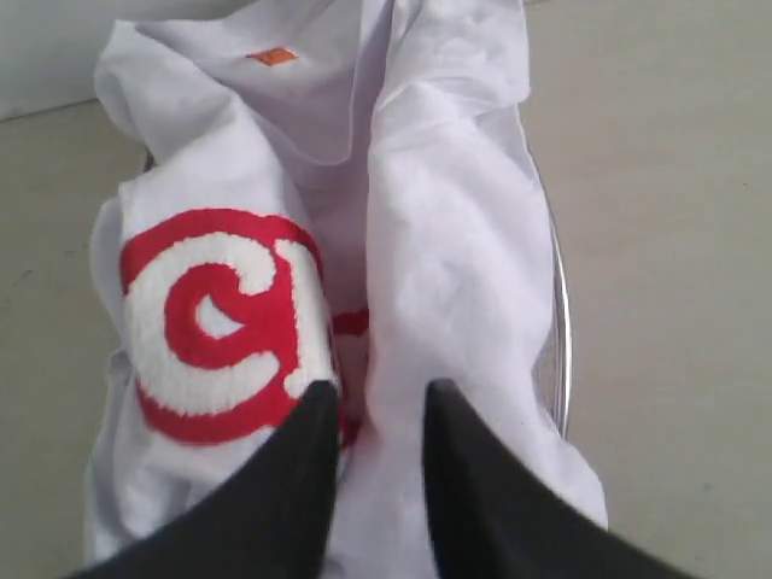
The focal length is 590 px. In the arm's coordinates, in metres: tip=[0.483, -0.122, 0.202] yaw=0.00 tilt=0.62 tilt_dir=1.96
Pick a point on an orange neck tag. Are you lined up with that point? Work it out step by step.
Orange neck tag: at (272, 57)
Spot straight below the gripper: (474, 407)
Offset right in the image ≈ -0.099 m
Offset up in the image ≈ 0.180 m
Image right, in the arm's axes = (cos(yaw), sin(yaw)) = (cos(0.00), sin(0.00)) = (1.000, 0.000)
Image up, in the arm's axes = (-sin(yaw), cos(yaw)) = (0.000, 1.000)
Move = offset right × image right + offset up × image up = -0.099 × (1.000, 0.000) + 0.180 × (0.000, 1.000) = (-0.099, 0.180) m
Goal = tip + move = (0.483, -0.122) + (-0.099, 0.180) = (0.384, 0.058) m
Distance to move = √((-0.099)² + 0.180²) = 0.205 m
Lined up (within 0.02 m)? 0.205 ≥ 0.02, so no
